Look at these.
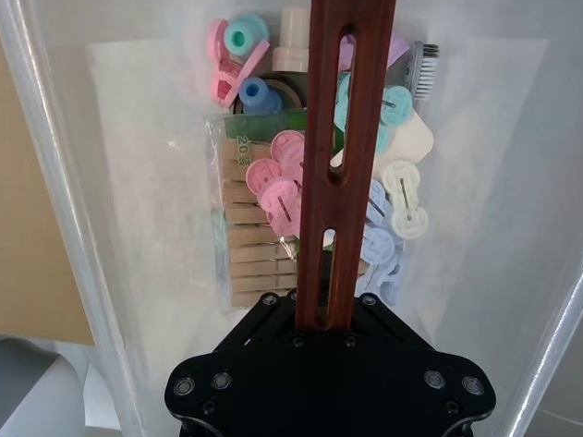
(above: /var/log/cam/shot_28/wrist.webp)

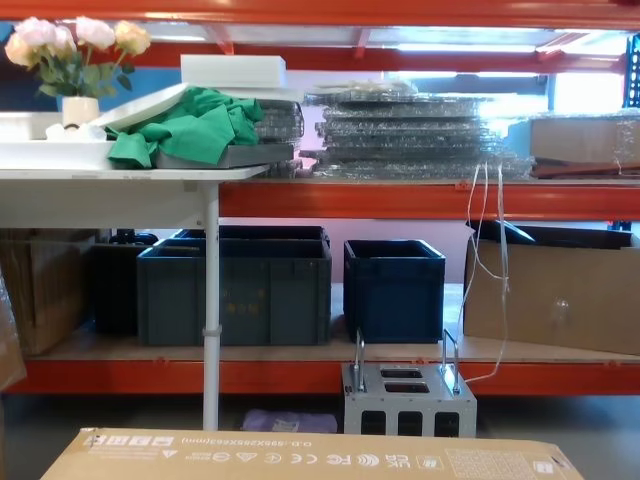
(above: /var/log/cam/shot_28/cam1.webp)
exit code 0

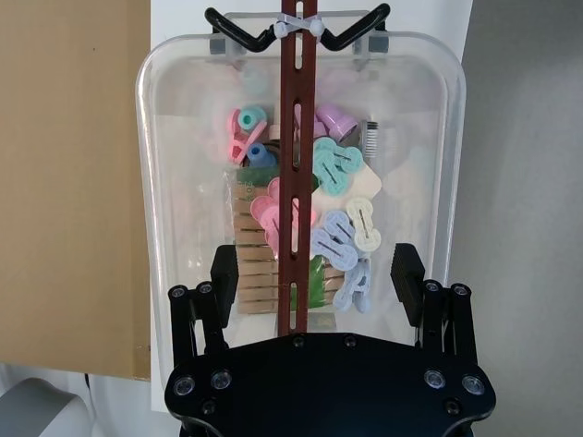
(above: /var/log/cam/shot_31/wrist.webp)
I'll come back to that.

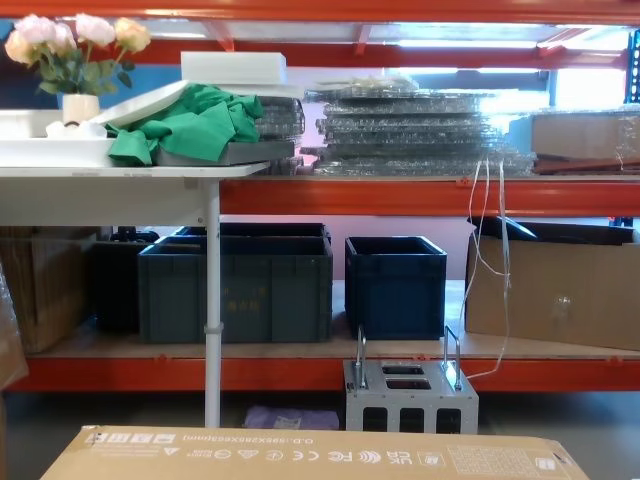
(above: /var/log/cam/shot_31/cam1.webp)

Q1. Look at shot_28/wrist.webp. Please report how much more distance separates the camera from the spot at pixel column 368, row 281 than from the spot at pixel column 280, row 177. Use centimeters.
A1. 5 centimeters

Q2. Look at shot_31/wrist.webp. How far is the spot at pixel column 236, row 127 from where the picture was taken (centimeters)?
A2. 37 centimeters

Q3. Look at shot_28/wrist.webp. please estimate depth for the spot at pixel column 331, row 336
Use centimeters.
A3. 12 centimeters

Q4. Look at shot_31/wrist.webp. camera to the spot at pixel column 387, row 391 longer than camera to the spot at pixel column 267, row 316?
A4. No

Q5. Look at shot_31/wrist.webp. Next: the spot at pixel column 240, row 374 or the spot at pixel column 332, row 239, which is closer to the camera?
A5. The spot at pixel column 240, row 374

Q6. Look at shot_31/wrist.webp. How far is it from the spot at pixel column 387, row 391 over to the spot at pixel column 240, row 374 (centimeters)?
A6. 4 centimeters

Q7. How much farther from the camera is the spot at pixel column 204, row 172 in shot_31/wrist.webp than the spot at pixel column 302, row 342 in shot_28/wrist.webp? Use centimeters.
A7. 26 centimeters

